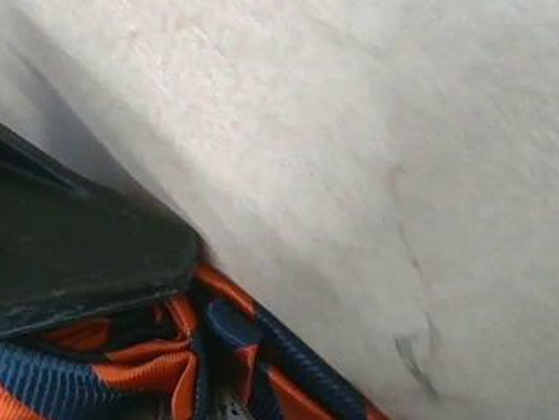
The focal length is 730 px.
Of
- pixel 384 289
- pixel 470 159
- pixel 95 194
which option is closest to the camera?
pixel 470 159

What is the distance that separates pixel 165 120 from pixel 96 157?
0.100ft

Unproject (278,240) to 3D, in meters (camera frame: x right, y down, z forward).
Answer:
(-0.001, 0.005, 0.125)

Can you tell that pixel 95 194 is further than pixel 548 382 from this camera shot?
Yes

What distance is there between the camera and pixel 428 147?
0.094 meters

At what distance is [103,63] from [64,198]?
26 mm

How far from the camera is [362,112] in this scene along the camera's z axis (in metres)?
0.098

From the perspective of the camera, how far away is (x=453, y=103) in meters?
0.089

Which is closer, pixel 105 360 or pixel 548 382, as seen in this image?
pixel 548 382

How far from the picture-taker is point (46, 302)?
0.121 meters

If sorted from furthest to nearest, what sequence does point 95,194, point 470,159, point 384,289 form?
point 95,194, point 384,289, point 470,159

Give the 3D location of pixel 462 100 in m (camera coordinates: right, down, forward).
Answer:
(0.021, -0.013, 0.087)

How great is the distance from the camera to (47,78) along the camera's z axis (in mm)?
150

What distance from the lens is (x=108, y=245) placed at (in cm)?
13.2

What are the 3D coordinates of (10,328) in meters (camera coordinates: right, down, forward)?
(-0.046, 0.020, 0.119)

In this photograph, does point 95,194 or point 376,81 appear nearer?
point 376,81

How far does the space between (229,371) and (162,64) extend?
60 millimetres

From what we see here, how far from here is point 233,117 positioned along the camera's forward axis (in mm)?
116

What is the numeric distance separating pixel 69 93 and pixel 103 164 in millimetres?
16

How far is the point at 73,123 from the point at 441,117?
0.089m

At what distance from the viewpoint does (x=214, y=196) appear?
0.430 ft

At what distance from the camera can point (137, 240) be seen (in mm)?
134

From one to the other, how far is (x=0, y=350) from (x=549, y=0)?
103 mm
